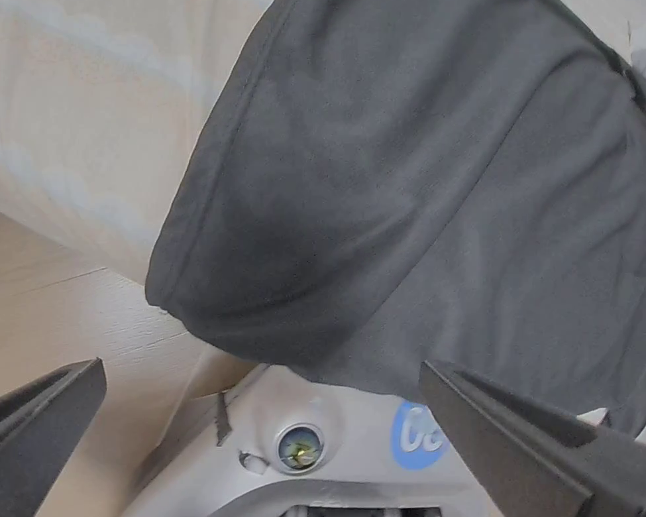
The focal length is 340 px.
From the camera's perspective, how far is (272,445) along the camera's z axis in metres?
0.311

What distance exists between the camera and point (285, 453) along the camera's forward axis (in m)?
0.309

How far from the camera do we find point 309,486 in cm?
32.6

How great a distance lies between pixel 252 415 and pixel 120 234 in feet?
0.828

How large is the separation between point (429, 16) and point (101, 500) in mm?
787

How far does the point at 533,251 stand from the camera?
0.752 feet

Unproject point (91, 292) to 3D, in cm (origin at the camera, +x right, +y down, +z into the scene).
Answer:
(-35.6, 6.4, 46.5)

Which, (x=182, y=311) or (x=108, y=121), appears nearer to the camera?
(x=108, y=121)

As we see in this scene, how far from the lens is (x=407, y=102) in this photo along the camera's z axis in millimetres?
189

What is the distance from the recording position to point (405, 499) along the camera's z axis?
38.3 cm

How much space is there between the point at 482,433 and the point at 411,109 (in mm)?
171

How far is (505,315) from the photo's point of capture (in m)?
0.214

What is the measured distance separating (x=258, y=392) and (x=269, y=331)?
8.11 inches

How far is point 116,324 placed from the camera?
48.2cm

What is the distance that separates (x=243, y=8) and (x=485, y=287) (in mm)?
215

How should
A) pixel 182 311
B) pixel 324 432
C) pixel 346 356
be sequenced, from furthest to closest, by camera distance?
pixel 324 432 → pixel 346 356 → pixel 182 311

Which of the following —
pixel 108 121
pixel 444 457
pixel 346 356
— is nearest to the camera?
pixel 108 121

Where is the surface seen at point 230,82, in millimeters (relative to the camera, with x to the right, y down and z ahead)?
(-43, -85, 148)

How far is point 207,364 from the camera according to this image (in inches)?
21.00

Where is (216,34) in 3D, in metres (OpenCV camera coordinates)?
(-0.052, -0.114, 0.146)

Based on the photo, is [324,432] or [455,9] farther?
[324,432]

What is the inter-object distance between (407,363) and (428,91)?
16.1 cm

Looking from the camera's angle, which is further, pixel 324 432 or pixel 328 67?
pixel 324 432
